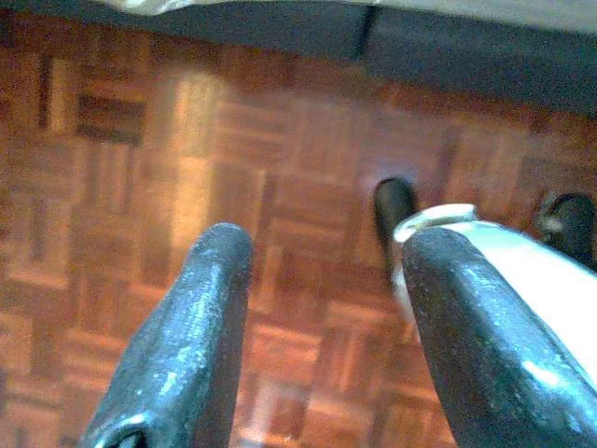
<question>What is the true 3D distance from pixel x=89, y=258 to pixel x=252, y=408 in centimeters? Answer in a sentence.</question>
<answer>It's about 42.6 cm.</answer>
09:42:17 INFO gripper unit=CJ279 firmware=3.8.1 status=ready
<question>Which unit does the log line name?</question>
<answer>The log line names unit CJ279.</answer>
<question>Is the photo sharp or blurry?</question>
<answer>It's blurry.</answer>
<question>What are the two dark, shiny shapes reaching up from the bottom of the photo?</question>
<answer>They look like the fingers of the gripper.</answer>
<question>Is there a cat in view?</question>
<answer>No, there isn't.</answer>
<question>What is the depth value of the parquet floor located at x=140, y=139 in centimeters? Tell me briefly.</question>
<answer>Close to 66.0 cm.</answer>
